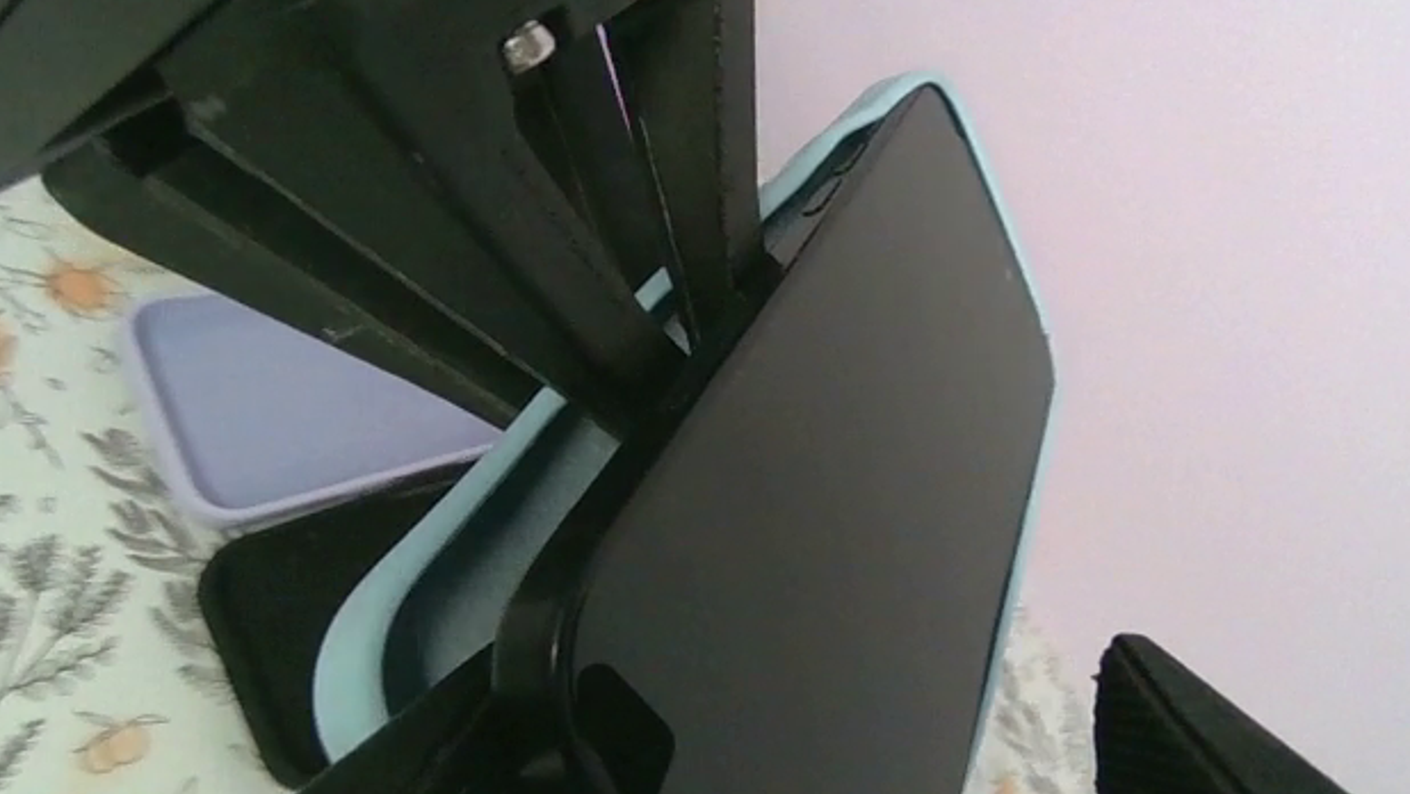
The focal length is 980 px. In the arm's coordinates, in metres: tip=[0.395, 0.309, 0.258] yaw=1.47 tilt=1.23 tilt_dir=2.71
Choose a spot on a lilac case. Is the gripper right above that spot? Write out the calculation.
Lilac case: pixel (270, 402)
Spot straight below the gripper: (783, 718)
Error right in the image ≈ -0.031 m
Error up in the image ≈ 0.145 m
Image right, in the arm's axes = (cos(yaw), sin(yaw)) = (cos(1.47), sin(1.47)) = (0.101, 0.995)
Image up, in the arm's axes = (-sin(yaw), cos(yaw)) = (-0.995, 0.101)
Move = error right × image right + error up × image up = -0.031 × (0.101, 0.995) + 0.145 × (-0.995, 0.101) = (-0.147, -0.016) m
Target = tip + move = (0.395, 0.309) + (-0.147, -0.016) = (0.248, 0.293) m
Length of the move = √((-0.147)² + (-0.016)²) = 0.148 m
Lined up (within 0.02 m)? 0.148 ≥ 0.02, so no
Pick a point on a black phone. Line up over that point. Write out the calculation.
Black phone: pixel (840, 505)
Spot straight below the gripper: (783, 718)
Error right in the image ≈ 0.007 m
Error up in the image ≈ 0.028 m
Image right, in the arm's axes = (cos(yaw), sin(yaw)) = (cos(1.47), sin(1.47)) = (0.101, 0.995)
Image up, in the arm's axes = (-sin(yaw), cos(yaw)) = (-0.995, 0.101)
Move = error right × image right + error up × image up = 0.007 × (0.101, 0.995) + 0.028 × (-0.995, 0.101) = (-0.027, 0.010) m
Target = tip + move = (0.395, 0.309) + (-0.027, 0.010) = (0.368, 0.319) m
Length of the move = √((-0.027)² + 0.010²) = 0.029 m
Lined up before the move (within 0.02 m)? 0.029 ≥ 0.02, so no
